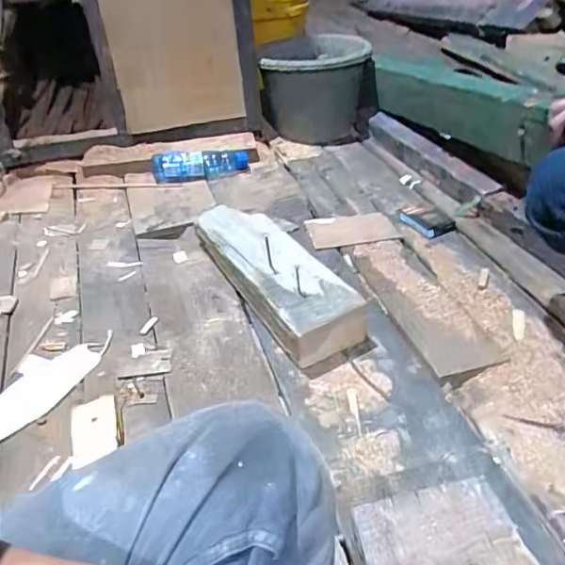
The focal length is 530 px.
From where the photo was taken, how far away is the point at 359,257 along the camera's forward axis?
934mm

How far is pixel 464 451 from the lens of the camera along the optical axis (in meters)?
0.602

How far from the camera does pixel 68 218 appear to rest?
1170 mm

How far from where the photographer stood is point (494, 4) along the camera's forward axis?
4.817ft

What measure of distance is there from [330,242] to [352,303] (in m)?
0.269

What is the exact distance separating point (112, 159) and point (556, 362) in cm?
109.2

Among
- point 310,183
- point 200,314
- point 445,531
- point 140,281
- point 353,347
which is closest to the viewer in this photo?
point 445,531

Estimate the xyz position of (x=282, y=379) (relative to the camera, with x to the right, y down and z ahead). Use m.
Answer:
(-0.001, 0.130, 0.719)

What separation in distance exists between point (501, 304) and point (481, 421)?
22.7 cm

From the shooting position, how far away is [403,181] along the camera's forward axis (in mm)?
1131

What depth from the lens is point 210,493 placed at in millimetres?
319

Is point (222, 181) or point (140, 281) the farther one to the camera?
point (222, 181)

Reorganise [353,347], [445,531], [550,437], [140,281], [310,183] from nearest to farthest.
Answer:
[445,531] → [550,437] → [353,347] → [140,281] → [310,183]

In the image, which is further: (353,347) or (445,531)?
(353,347)

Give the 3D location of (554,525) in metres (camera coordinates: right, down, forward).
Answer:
(0.268, 0.241, 0.526)

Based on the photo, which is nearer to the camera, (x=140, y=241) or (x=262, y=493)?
(x=262, y=493)

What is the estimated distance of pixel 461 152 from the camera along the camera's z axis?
1055 millimetres

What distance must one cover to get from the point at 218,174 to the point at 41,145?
47.0 cm

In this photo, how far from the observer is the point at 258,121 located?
1.384m

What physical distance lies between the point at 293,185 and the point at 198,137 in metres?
0.338

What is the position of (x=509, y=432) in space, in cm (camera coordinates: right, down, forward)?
(26.6, 17.5, 62.1)

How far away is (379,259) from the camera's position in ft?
3.030

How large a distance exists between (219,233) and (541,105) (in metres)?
0.547
